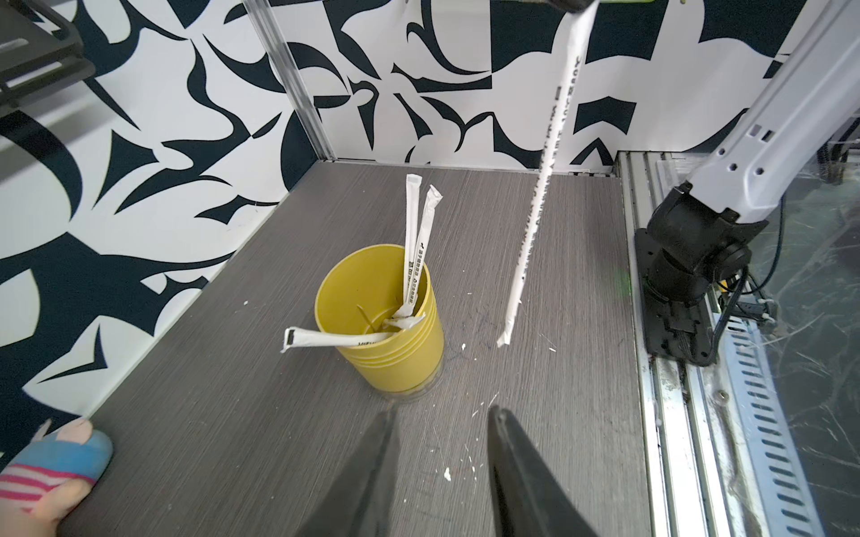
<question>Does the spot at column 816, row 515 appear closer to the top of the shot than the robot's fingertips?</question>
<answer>no</answer>
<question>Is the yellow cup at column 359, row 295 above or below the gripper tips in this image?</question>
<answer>above</answer>
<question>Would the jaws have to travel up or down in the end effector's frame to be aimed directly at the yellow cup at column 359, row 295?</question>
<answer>down</answer>
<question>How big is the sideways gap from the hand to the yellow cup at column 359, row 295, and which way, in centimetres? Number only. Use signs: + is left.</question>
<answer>9.3</answer>
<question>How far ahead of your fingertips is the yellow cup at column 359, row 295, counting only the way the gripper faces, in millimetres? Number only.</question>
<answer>239</answer>
